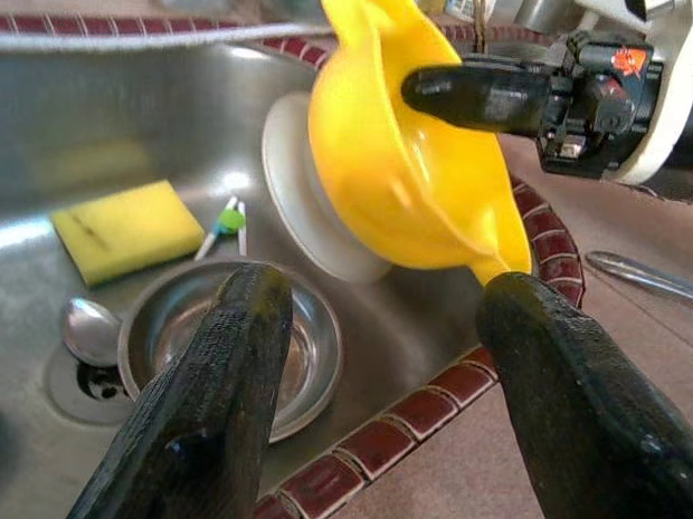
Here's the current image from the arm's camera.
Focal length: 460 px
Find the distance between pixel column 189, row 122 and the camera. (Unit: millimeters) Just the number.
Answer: 376
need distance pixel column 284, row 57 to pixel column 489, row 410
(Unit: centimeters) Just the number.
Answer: 32.0
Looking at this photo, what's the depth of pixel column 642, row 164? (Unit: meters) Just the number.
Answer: 0.194
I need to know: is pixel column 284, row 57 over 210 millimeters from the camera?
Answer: Yes
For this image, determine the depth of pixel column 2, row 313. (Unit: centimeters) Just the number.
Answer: 30.2
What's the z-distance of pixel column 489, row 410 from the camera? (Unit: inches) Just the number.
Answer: 5.7
